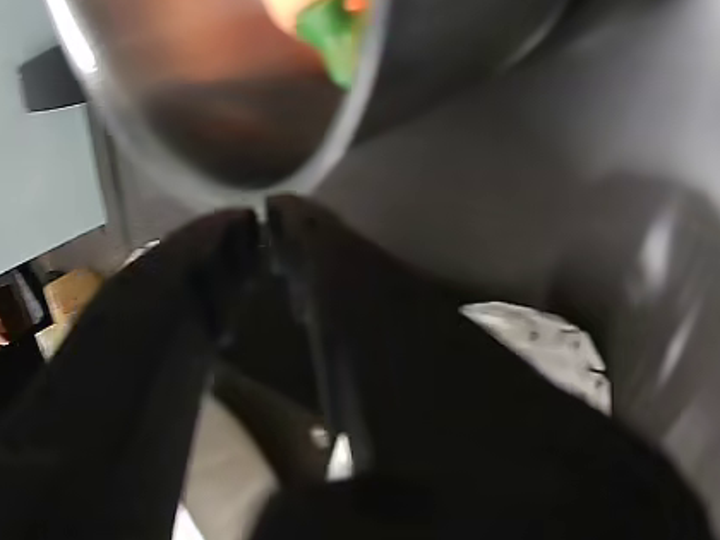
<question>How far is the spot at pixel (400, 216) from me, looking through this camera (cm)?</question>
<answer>31.8</answer>
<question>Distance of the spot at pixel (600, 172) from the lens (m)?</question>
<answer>0.228</answer>
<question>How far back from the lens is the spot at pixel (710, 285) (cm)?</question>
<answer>21.0</answer>
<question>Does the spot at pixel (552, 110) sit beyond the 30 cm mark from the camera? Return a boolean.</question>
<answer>False</answer>
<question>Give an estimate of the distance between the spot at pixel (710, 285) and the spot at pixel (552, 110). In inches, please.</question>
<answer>3.0</answer>
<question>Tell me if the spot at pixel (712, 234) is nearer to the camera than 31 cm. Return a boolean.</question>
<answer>True</answer>
